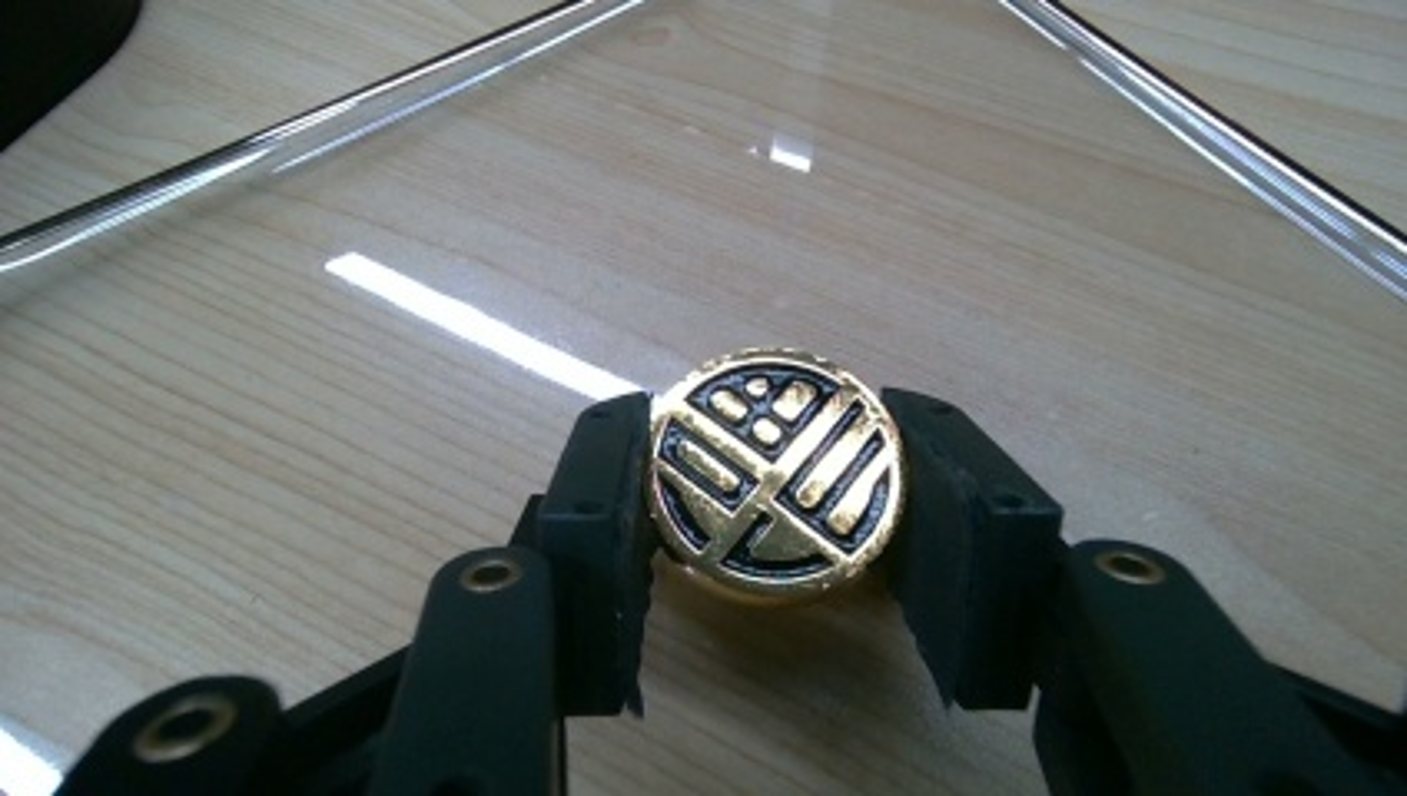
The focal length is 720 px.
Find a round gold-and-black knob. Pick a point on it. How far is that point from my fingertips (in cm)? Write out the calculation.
Where the fingertips would meet: at (759, 439), depth ≈ 11.2 cm
Round gold-and-black knob: at (771, 475), depth ≈ 8.7 cm
Forward = object depth - fingertip depth = 8.7 - 11.2 = -2.5 cm
Right of the fingertips ≈ -0.1 cm
Down from the fingertips ≈ 0.3 cm
Straight-line distance = sqrt(forward^2 + right^2 + down^2) = sqrt((-2.5)^2 + (-0.1)^2 + 0.3^2) = 2.5 cm
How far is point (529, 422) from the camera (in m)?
0.125
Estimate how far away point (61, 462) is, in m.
0.126
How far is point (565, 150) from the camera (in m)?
0.154
